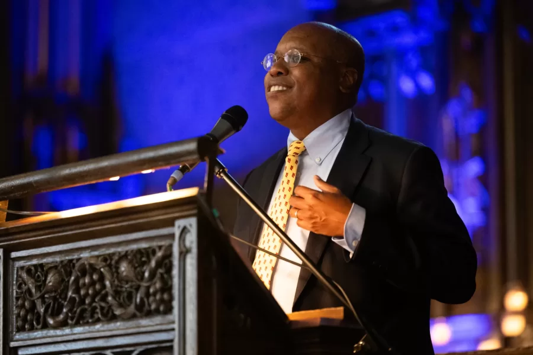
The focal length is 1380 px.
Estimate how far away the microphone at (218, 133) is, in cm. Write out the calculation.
Opposite edges: (166, 188), (245, 109)
Actual size parallel to the image plane ≈ 25.2 cm
Size in the image = √((245 - 166)² + (188 - 109)²) = 112 px
Depth = focal length × actual size / size in the image = 1380 × 25.2 / 112 = 310.5 cm
